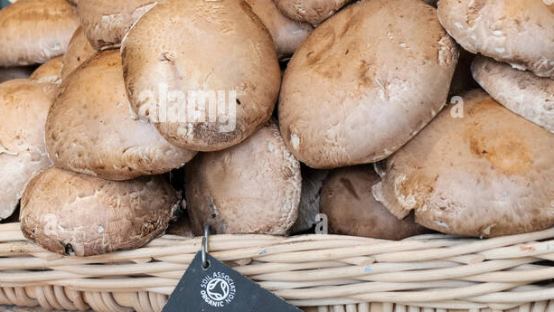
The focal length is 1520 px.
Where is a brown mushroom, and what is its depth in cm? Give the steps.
Location: (366, 81)
Endpoints: (291, 150), (434, 18)
Size in pixels = √((434 - 291)² + (150 - 18)²) = 195 px
Physical size ≈ 9.3 cm
Distance from the camera = focal length · physical size / size in pixels = 1520 · 9.3 / 195 = 72.5 cm
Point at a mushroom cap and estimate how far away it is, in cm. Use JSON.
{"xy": [480, 171], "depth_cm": 72.3}
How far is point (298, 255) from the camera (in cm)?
73.8
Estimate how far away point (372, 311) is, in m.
0.745
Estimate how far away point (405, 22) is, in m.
0.740
